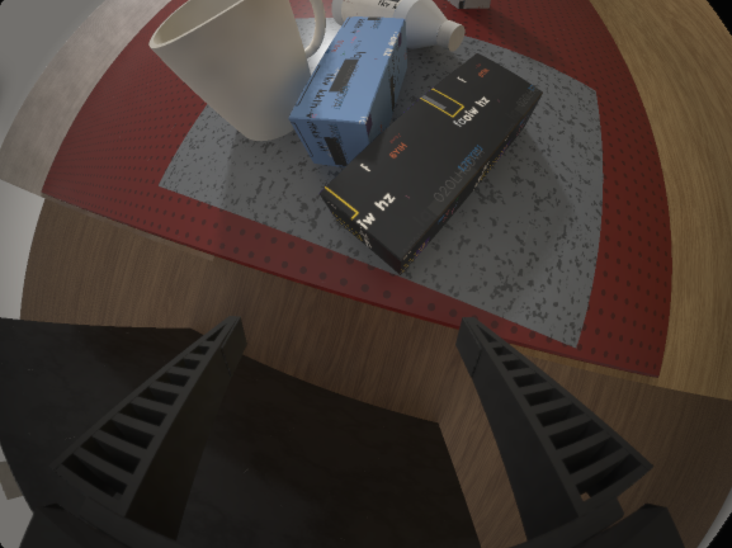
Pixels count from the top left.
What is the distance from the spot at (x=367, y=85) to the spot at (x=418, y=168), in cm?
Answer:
about 6.5 centimetres
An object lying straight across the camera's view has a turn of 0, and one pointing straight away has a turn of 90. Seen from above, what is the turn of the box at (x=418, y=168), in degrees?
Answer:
about 47°
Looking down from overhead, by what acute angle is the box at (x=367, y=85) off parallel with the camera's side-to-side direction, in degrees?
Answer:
about 74°
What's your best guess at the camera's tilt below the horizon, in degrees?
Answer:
about 78°
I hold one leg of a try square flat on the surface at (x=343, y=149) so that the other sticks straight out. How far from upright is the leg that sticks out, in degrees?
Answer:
about 90°
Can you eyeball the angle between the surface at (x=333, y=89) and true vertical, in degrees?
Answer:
about 90°
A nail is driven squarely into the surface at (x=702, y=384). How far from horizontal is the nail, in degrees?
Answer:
about 0°
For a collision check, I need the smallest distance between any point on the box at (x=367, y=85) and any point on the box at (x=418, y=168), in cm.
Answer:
about 0.4 centimetres
